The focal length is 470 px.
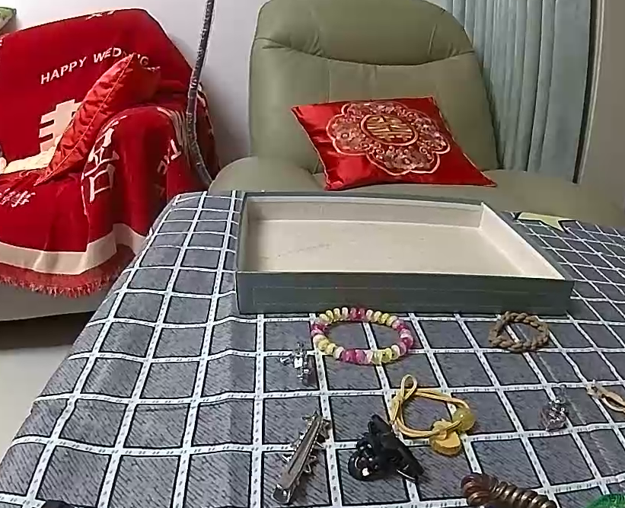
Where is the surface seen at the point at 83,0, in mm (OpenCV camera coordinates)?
(-868, -1096, 1556)

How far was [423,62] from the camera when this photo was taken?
56.54 inches

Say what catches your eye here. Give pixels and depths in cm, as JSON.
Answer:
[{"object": "silver hair clip", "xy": [302, 458], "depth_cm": 22.0}]

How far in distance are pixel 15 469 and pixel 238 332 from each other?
0.597 feet

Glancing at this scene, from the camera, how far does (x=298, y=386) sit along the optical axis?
28.1cm

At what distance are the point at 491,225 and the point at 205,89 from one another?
1515mm

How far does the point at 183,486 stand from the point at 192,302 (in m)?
0.186

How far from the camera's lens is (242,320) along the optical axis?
1.147 ft

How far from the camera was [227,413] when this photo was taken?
256mm

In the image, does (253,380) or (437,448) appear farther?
(253,380)

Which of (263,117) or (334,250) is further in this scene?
(263,117)

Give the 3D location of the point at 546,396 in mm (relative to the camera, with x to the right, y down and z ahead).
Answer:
(162, 88, 281)

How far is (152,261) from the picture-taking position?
0.425 meters

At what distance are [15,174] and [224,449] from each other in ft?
4.345

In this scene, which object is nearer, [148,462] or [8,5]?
[148,462]

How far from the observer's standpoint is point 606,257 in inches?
21.53

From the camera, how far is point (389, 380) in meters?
0.291

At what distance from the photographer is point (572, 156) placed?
4.295 ft
